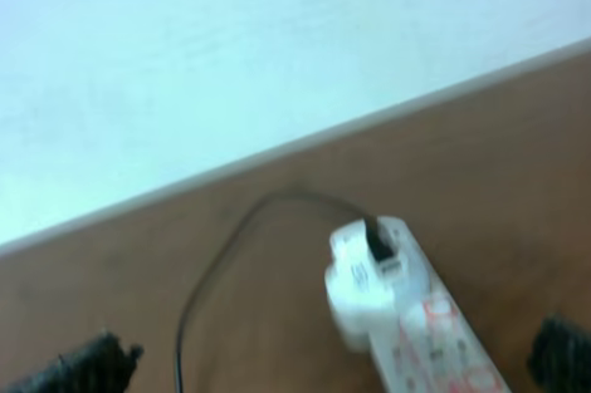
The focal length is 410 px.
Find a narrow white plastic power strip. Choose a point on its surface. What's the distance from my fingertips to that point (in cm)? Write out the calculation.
Where the fingertips would meet: pixel (314, 364), depth ≈ 9.5 cm
Narrow white plastic power strip: pixel (399, 318), depth ≈ 27.8 cm
Ahead = object depth − fingertip depth = 27.8 − 9.5 = 18.3 cm
Right of the fingertips ≈ 5.7 cm
Down from the fingertips ≈ 3.6 cm
Straight-line distance = √(ahead² + right² + down²) = √(18.3² + 5.7² + 3.6²) = 19.5 cm
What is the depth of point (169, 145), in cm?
49.7
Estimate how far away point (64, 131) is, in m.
0.459
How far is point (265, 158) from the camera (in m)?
0.529
